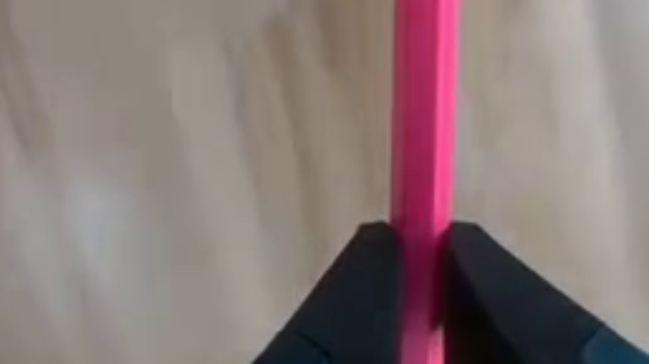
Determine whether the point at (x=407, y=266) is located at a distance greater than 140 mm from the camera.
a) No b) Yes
a)

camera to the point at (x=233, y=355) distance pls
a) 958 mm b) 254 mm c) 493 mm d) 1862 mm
b)

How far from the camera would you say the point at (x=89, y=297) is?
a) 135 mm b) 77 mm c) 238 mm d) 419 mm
c)

